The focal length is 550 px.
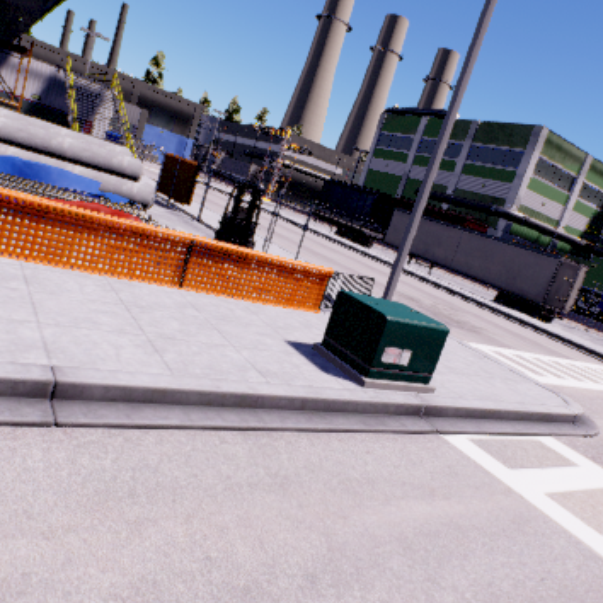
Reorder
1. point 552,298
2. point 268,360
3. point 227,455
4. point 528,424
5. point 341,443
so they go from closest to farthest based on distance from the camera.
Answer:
1. point 227,455
2. point 341,443
3. point 268,360
4. point 528,424
5. point 552,298

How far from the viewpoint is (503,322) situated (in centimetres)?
2408

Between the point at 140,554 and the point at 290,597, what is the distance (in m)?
1.07

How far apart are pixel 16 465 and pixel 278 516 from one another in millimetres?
2089

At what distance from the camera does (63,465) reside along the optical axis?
4478 mm

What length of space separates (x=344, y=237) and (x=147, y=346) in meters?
39.2

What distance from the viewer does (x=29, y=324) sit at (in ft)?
21.1

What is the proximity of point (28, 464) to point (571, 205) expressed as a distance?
5931cm

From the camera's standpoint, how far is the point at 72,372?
5.50m

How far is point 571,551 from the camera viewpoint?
5.49m

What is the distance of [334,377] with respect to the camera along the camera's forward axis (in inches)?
313

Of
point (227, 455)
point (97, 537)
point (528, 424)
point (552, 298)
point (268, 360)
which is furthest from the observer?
point (552, 298)

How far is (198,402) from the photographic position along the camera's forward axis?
6.09m

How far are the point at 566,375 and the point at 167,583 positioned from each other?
15.1 m

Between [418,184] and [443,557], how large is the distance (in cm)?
6037

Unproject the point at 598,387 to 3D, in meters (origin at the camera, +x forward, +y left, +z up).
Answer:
(15.54, -8.87, -2.57)

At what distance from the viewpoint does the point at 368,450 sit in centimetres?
646

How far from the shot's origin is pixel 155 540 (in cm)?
392

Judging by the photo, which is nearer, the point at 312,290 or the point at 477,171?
the point at 312,290

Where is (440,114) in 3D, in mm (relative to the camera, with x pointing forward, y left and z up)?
(61653, -15997, 21144)

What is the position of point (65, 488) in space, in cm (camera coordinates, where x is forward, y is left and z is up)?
(421, 176, -141)

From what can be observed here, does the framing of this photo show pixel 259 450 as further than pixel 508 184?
No

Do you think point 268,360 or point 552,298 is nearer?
point 268,360
